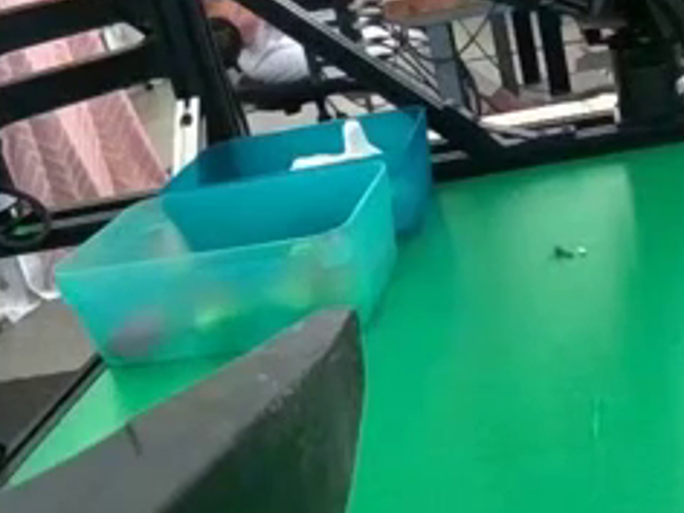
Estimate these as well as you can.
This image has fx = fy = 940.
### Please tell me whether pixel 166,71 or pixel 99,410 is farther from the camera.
pixel 166,71

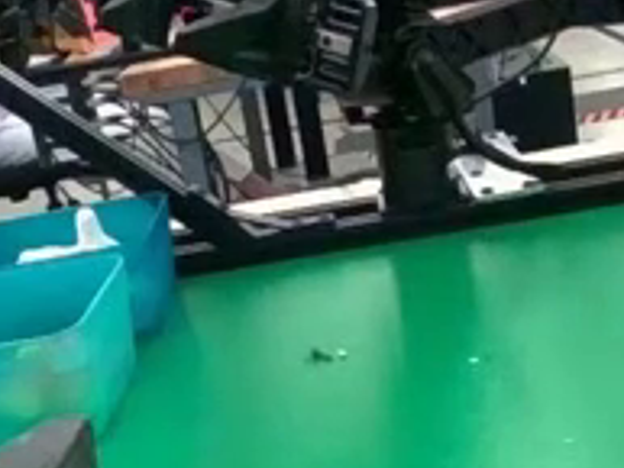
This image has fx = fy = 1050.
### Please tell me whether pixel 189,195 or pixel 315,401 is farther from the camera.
pixel 189,195

